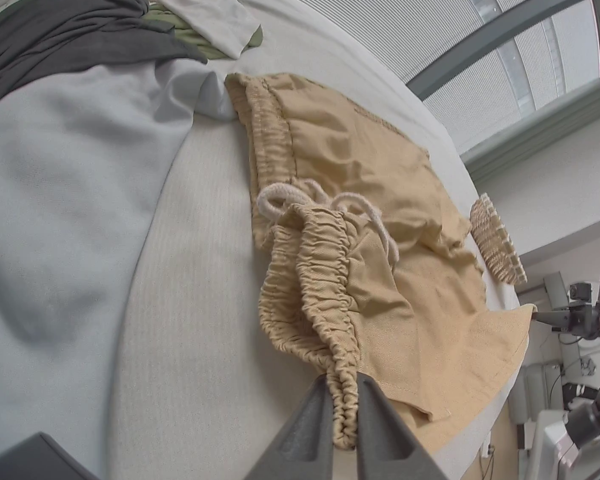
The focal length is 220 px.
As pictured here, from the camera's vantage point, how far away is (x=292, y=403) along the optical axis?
10.2 centimetres

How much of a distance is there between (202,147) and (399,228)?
17.5cm

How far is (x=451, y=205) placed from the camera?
393 mm

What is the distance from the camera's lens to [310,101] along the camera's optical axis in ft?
0.69

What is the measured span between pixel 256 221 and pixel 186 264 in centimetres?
5.3

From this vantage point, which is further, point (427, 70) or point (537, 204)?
point (537, 204)

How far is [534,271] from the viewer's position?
149.3 centimetres

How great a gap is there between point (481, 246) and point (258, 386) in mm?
569

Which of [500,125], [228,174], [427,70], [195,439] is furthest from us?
[500,125]

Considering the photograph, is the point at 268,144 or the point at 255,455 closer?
the point at 255,455

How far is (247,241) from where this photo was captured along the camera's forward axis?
0.456 ft

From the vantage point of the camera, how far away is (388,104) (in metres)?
0.46

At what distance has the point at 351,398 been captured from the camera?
63mm

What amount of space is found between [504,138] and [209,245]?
2.04 m

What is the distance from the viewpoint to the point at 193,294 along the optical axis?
4.20 inches

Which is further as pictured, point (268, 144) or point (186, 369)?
point (268, 144)

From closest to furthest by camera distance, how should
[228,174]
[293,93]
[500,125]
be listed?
[228,174], [293,93], [500,125]

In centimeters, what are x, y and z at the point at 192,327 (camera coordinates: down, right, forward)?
(4.1, -5.3, 9.8)

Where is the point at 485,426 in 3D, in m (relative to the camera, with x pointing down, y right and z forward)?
(0.286, 0.274, 0.189)

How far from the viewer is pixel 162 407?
0.239ft

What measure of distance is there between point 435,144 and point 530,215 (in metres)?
1.59

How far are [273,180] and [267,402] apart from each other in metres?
0.14

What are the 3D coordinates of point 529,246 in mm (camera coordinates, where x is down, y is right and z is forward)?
(9, 1904, 1242)
